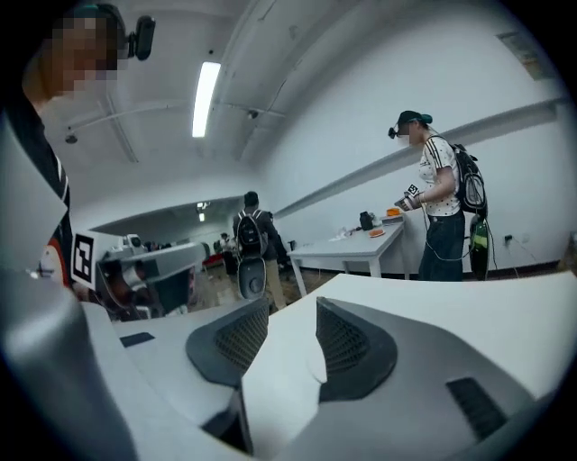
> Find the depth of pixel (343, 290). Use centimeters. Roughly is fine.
43 centimeters
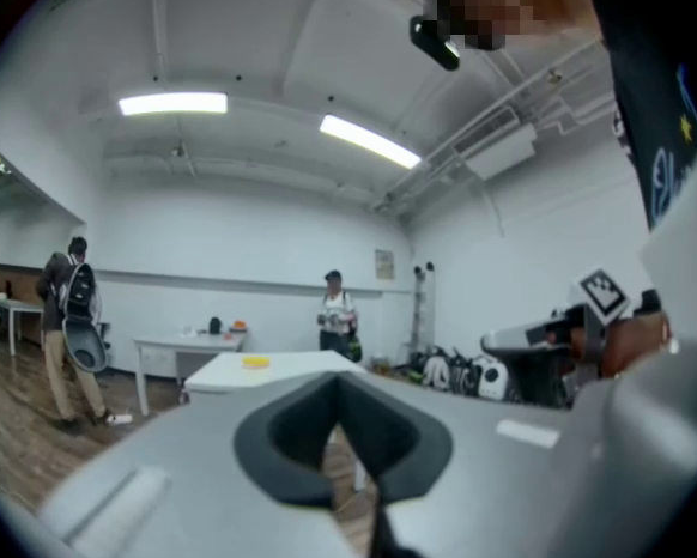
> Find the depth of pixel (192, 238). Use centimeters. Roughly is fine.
194 centimeters
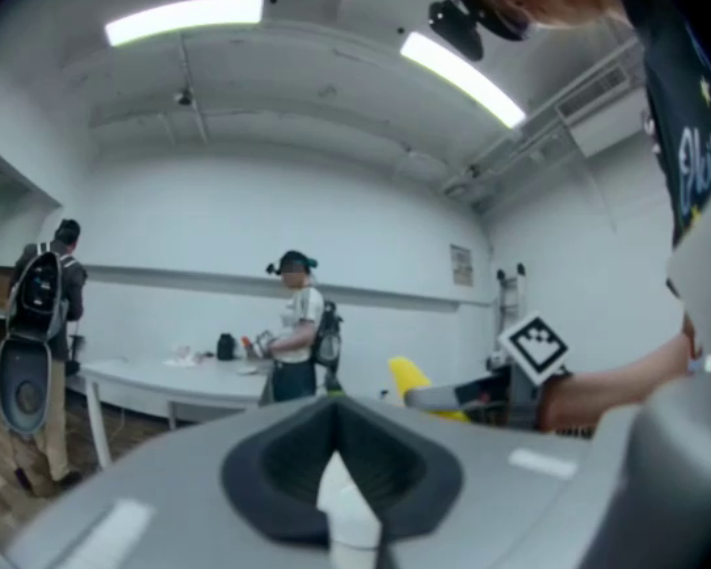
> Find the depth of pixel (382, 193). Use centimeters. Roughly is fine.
229 centimeters
